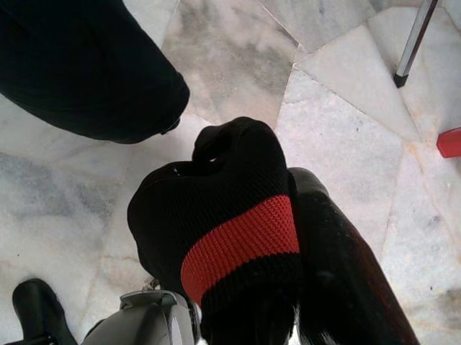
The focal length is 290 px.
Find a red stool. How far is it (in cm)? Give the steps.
Position in the image: (449, 141)
Edge pixels: (448, 131), (448, 157)
Span in pixels = 157 − 131 = 26 px
Actual span ≈ 6.3 cm
Depth = focal length × actual span ÷ span in pixels = 290 × 6.3 ÷ 26 = 70.3 cm
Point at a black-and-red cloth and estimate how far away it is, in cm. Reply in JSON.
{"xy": [210, 217], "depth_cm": 6.3}
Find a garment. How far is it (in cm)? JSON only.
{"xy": [103, 78], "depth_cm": 18.1}
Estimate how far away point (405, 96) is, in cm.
70.8
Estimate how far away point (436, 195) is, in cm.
69.2
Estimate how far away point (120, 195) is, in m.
0.580
